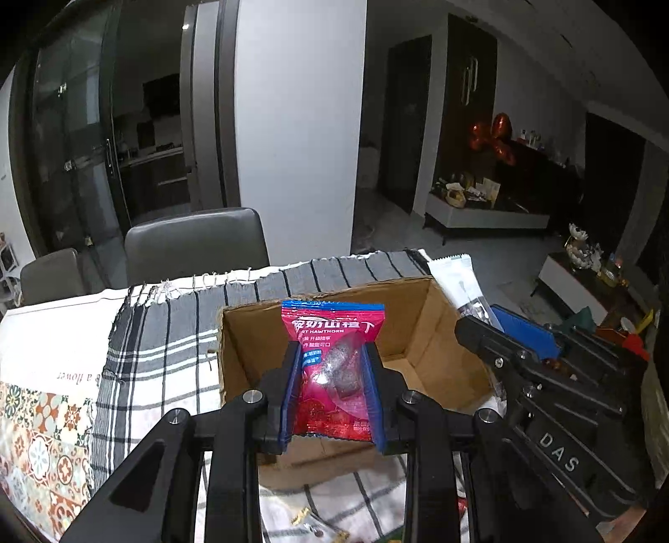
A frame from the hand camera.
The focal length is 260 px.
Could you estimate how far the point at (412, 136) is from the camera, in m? 2.384 m
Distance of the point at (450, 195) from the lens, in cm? 200.5 cm
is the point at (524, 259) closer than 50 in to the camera nope
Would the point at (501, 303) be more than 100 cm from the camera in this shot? yep
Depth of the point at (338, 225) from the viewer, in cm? 141.8 cm
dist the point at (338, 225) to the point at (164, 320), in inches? 45.0 in
